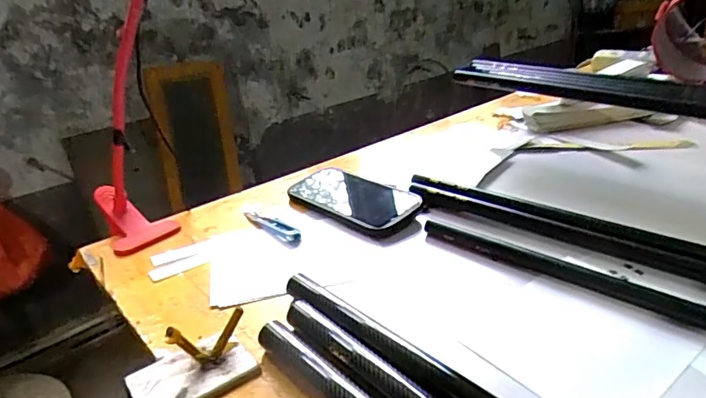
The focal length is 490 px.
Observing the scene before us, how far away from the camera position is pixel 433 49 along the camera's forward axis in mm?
2161

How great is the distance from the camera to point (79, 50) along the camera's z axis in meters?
1.326

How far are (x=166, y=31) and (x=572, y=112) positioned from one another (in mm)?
1154

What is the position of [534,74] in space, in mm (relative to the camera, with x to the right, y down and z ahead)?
(233, -160, 633)

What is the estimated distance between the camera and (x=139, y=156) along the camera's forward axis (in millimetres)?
1414

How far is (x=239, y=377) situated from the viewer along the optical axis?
1.141 ft

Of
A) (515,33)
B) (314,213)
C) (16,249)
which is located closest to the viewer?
(314,213)

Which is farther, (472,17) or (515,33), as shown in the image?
(515,33)

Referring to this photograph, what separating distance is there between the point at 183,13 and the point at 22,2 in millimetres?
399

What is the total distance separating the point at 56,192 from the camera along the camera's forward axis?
4.505 ft

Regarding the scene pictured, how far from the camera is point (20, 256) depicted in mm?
1243

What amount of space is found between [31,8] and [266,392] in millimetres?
1290

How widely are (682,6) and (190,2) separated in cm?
124.2

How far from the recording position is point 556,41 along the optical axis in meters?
2.567

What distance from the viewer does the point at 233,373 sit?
1.148ft

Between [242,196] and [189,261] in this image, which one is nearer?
[189,261]

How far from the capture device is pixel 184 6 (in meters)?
1.435

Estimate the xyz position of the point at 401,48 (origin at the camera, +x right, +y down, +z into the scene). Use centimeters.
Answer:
(20.3, -62.9, 206.3)

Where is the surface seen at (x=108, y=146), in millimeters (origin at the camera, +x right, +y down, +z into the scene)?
(-700, -151, 1414)

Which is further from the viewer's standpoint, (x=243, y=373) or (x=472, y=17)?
(x=472, y=17)

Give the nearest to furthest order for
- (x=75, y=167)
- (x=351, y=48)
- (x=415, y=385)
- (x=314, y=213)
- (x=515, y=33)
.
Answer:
(x=415, y=385) → (x=314, y=213) → (x=75, y=167) → (x=351, y=48) → (x=515, y=33)

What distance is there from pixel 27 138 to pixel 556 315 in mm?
1366

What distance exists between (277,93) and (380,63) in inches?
17.81
